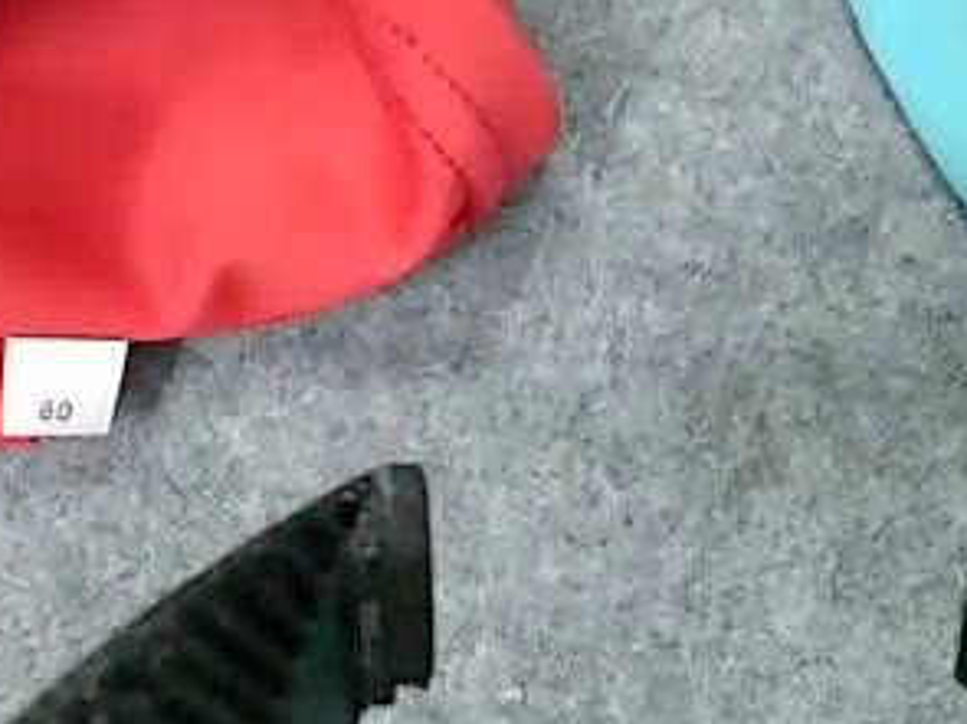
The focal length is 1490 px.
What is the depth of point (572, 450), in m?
0.219
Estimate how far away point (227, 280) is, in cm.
19.5
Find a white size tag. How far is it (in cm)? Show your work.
Pixel: (57, 388)
Endpoints: (1, 388), (119, 388)
Apparent span = 119 - 1 = 118 px
Physical span ≈ 1.5 cm
Distance from the camera = focal length · physical span / apparent span = 1490 · 1.5 / 118 = 18.9 cm
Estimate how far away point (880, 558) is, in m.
0.220
